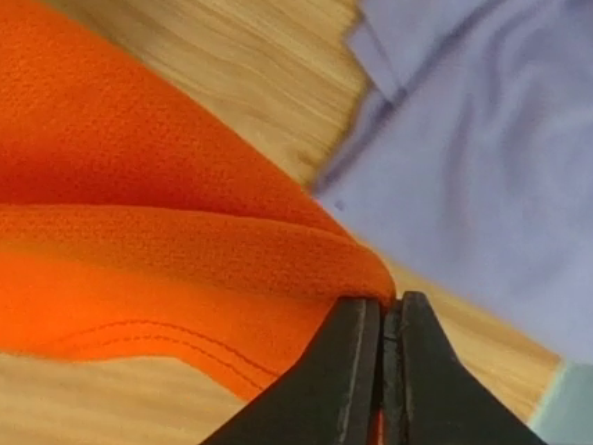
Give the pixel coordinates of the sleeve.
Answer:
(24,230)

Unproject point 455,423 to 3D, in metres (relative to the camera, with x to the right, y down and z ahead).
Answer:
(0.016, 0.020, 0.087)

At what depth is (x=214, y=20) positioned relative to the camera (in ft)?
0.932

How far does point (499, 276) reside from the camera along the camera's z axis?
0.349 m

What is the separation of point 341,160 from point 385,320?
0.633ft

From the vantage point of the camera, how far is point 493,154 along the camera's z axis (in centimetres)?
32.5

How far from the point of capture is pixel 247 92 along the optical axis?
297 mm

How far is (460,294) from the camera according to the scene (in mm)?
352

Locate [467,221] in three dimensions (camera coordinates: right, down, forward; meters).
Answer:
(0.066, -0.001, 0.335)

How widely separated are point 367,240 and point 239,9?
9.6cm

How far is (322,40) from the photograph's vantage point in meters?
0.303

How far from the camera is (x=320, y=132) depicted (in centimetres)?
31.5

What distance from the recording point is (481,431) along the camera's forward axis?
0.085m

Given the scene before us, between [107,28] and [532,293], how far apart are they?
0.195m
